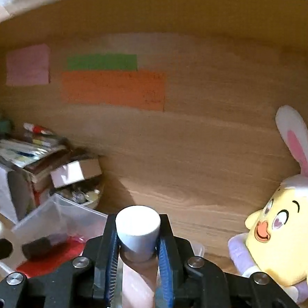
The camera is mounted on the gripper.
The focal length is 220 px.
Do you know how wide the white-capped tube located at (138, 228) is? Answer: about 0.019 metres
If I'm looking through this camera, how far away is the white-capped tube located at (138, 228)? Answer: about 0.101 metres
